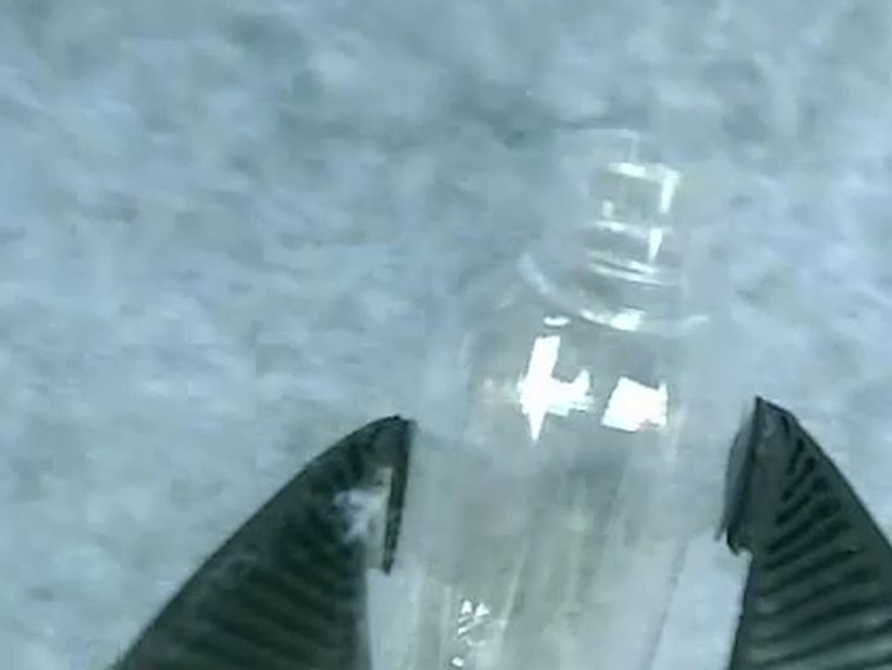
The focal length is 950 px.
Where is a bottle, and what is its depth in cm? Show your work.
Pixel: (556, 508)
Opposite edges: (455, 431), (704, 513)
Size in the image = sqrt((704 - 455)**2 + (513 - 431)**2) = 262 px
Actual size ~ 3.8 cm
Depth = focal length * actual size / size in the image = 950 * 3.8 / 262 = 13.8 cm
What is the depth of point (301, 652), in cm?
8.5
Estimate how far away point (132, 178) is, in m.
0.126
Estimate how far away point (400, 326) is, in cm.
13.3
